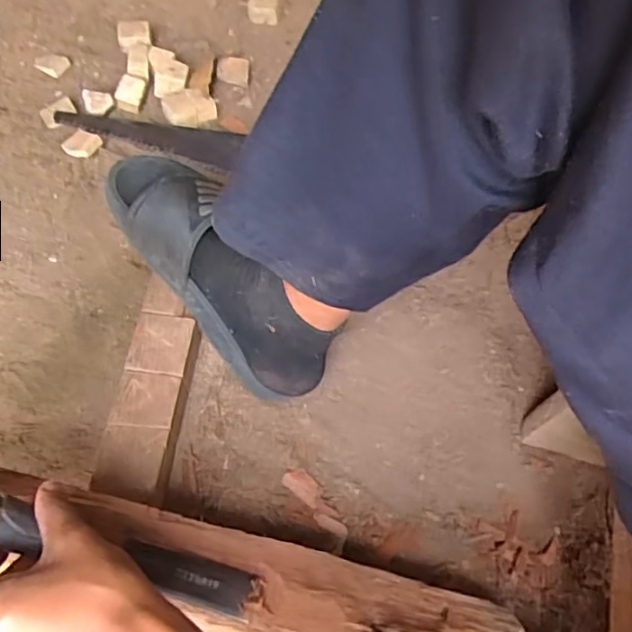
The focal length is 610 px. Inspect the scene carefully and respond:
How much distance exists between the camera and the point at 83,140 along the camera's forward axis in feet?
2.272

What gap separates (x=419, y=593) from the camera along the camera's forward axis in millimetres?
403

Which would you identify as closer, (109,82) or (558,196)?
(558,196)

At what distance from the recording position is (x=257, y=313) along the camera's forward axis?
0.466 metres

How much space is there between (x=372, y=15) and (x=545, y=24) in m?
0.074

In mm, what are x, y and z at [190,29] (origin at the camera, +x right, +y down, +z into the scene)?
(-170, -388, 825)

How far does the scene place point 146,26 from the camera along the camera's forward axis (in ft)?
2.527

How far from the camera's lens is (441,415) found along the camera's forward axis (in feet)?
1.842

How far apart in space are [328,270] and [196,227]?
0.635ft

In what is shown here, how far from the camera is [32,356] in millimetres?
562

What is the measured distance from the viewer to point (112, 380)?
551mm

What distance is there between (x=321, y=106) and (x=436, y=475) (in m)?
0.359

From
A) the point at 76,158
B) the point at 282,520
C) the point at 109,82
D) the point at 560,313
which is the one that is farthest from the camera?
the point at 109,82

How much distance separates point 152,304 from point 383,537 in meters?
0.282

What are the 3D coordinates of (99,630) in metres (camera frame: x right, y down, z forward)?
(-0.094, 0.137, 0.265)

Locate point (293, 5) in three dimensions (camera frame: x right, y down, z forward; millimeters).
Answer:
(-33, -445, 875)

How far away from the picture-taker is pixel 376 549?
0.490 metres

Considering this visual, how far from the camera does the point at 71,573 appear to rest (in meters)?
0.279

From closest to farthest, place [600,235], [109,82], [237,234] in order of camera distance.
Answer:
[600,235], [237,234], [109,82]

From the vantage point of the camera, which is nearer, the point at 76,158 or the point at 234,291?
the point at 234,291

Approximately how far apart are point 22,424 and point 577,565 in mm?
484

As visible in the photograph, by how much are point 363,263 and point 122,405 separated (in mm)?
266

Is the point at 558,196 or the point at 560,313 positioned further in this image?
the point at 560,313
